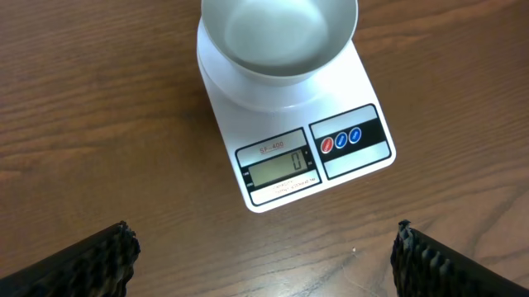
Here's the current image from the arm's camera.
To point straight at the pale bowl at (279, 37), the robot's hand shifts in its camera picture up.
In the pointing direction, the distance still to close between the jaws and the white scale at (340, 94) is 0.182 m.
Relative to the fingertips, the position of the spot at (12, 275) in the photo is lower.
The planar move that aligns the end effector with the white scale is 0.071 m to the right and 0.006 m up.
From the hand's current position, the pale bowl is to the right.
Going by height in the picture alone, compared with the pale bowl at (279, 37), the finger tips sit lower.
